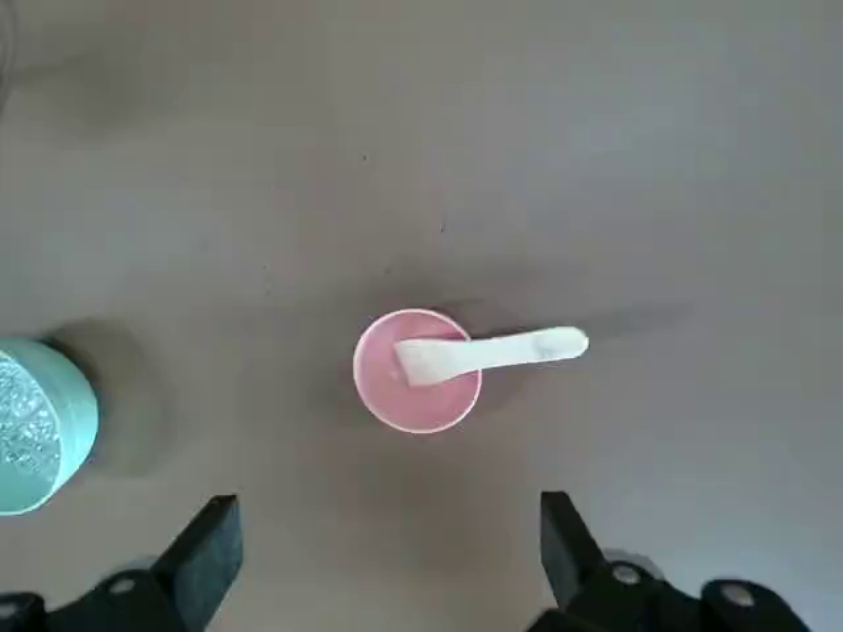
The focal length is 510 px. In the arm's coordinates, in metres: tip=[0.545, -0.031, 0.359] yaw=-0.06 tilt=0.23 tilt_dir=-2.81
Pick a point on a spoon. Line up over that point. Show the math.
Spoon: at (431, 361)
Going straight down, the gripper lands at: (494, 300)
Error right in the picture: about -0.059 m
Error up in the picture: about -0.060 m
Picture right, in the arm's axes = (cos(yaw), sin(yaw)) = (cos(-0.06), sin(-0.06)) = (0.998, -0.060)
Picture up, in the arm's axes = (-sin(yaw), cos(yaw)) = (0.060, 0.998)
Move = error right * picture right + error up * picture up = -0.059 * (0.998, -0.060) + (-0.060) * (0.060, 0.998) = (-0.062, -0.056) m
Goal = tip + move = (0.545, -0.031) + (-0.062, -0.056) = (0.483, -0.087) m
Distance to move = sqrt((-0.062)^2 + (-0.056)^2) = 0.084 m
Lined up before the move (within 0.02 m)? 0.084 >= 0.02, so no
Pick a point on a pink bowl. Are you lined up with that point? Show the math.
Pink bowl: at (411, 408)
Going straight down, the gripper lands at: (494, 300)
Error right in the picture: about -0.075 m
Error up in the picture: about -0.103 m
Picture right, in the arm's axes = (cos(yaw), sin(yaw)) = (cos(-0.06), sin(-0.06)) = (0.998, -0.060)
Picture up, in the arm's axes = (-sin(yaw), cos(yaw)) = (0.060, 0.998)
Move = error right * picture right + error up * picture up = -0.075 * (0.998, -0.060) + (-0.103) * (0.060, 0.998) = (-0.081, -0.098) m
Goal = tip + move = (0.545, -0.031) + (-0.081, -0.098) = (0.464, -0.129) m
Distance to move = sqrt((-0.081)^2 + (-0.098)^2) = 0.127 m
Lined up (within 0.02 m)? 0.127 >= 0.02, so no
